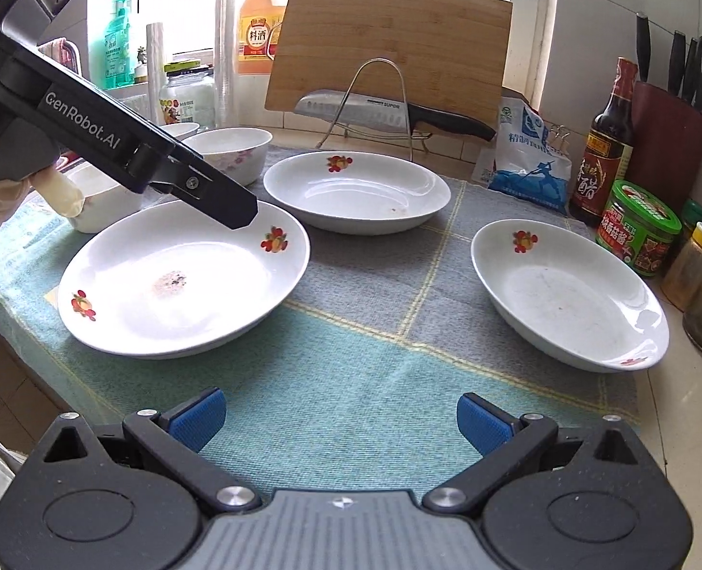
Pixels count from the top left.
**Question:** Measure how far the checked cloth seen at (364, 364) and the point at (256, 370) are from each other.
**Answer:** A straight line from the checked cloth seen at (364, 364) to the point at (256, 370) would be 6.4 cm long.

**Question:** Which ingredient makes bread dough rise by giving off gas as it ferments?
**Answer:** Yeast

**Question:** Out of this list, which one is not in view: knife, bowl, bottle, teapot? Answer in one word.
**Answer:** Teapot

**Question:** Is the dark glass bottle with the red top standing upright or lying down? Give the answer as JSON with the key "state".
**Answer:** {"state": "upright"}

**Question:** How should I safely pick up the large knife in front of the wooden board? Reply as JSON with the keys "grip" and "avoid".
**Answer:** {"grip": "the black handle", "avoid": "the blade"}

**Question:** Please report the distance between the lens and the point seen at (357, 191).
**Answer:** Looking through the camera, the point seen at (357, 191) is about 39.5 cm away.

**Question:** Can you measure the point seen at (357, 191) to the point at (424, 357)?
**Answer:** distance from the point seen at (357, 191) to the point at (424, 357) is roughly 23.5 cm

